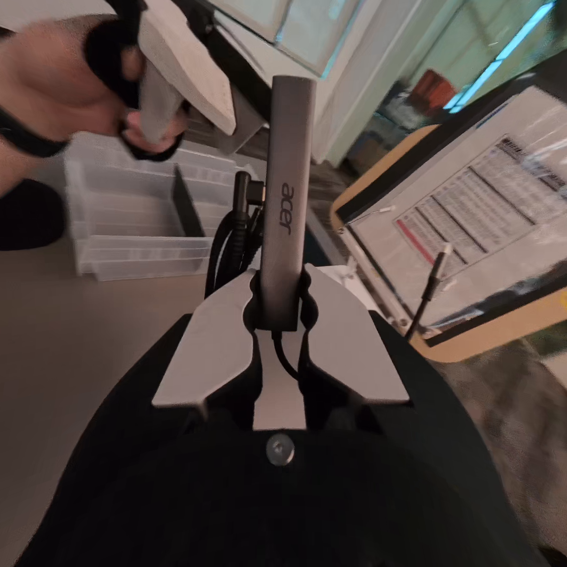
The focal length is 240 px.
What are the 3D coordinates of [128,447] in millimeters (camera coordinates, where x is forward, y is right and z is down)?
(54, -35, 37)

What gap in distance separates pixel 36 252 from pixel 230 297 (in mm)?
366

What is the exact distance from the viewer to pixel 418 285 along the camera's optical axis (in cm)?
37.1

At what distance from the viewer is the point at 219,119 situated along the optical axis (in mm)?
113

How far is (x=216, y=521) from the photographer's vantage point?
0.134 feet

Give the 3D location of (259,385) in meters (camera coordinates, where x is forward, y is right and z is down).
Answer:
(0.080, -0.008, 0.034)

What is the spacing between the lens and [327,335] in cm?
8.3

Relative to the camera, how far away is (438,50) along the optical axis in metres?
3.19

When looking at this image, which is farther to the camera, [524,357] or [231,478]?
[524,357]

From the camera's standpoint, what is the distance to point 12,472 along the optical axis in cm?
20.3

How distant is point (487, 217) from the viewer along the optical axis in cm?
33.1

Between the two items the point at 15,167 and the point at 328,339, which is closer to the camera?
the point at 328,339

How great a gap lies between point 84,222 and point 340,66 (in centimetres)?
360.6

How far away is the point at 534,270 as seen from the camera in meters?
0.30

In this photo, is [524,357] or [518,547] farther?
[524,357]

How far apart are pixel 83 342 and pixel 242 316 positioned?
291 mm

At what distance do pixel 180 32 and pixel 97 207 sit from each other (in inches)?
14.94

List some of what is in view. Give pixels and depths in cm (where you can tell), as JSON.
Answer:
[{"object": "angled plug", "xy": [248, 190], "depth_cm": 12.1}, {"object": "clear box", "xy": [138, 214]}, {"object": "hub", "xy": [288, 184], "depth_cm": 11.5}]
